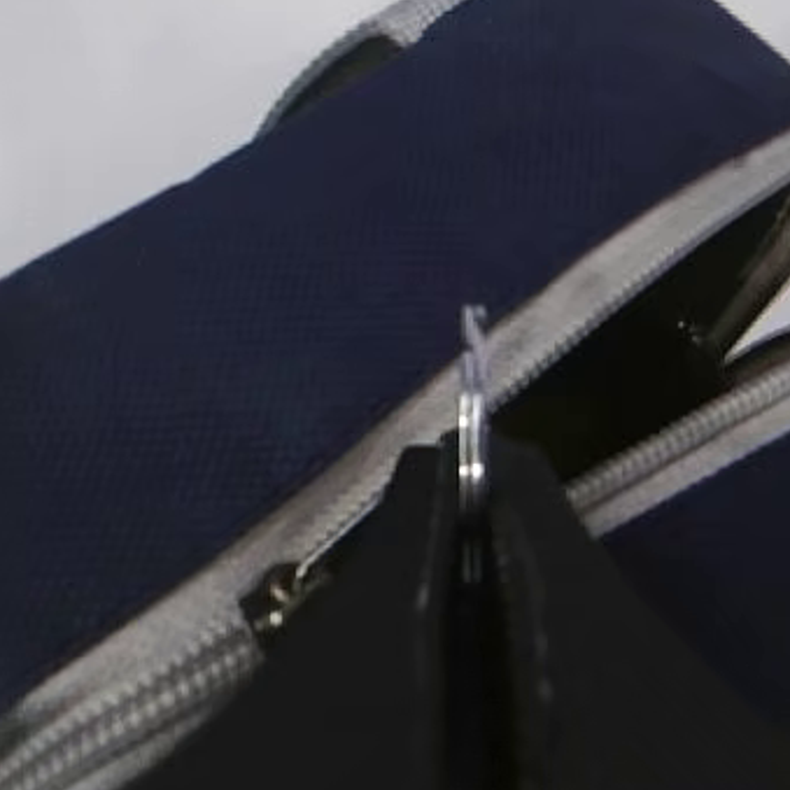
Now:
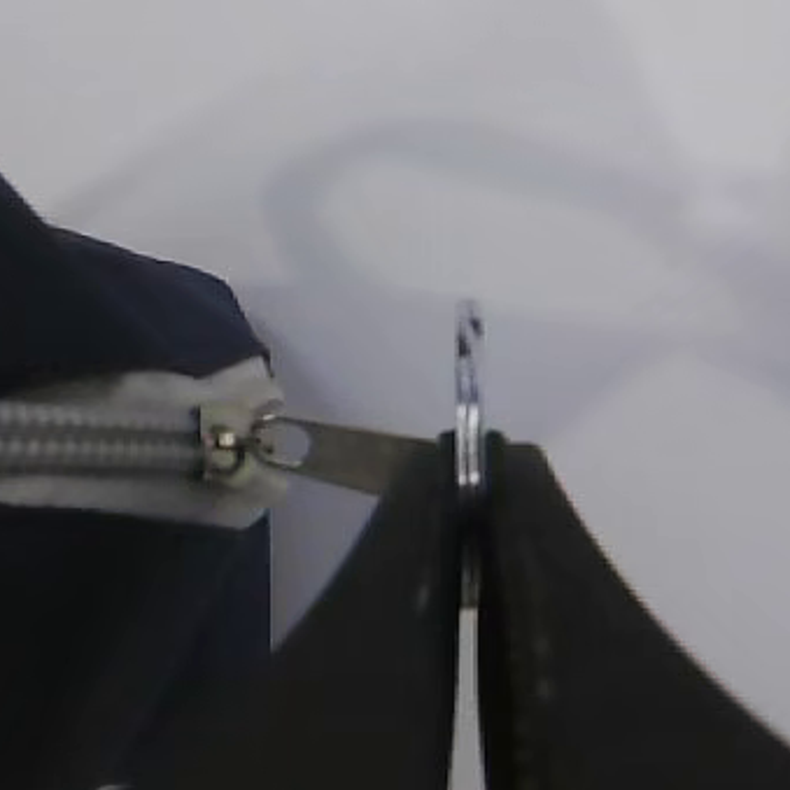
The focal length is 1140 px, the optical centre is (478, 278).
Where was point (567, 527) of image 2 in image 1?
on the gripper
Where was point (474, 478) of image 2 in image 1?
on the gripper
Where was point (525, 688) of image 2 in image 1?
on the gripper
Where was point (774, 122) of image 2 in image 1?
out of view
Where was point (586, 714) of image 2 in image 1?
on the gripper
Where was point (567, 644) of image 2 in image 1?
on the gripper
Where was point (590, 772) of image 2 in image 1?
on the gripper
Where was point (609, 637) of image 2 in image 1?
on the gripper
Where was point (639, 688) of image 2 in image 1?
on the gripper
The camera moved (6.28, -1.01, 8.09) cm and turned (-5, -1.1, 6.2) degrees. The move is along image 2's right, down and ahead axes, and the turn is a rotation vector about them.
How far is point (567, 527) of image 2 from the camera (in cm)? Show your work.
In image 1: it moves with the camera, so can't triangulate
Depth by eye ≈ 9.8 cm
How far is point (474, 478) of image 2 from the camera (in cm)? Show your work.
In image 1: it moves with the camera, so can't triangulate
Depth by eye ≈ 10.6 cm
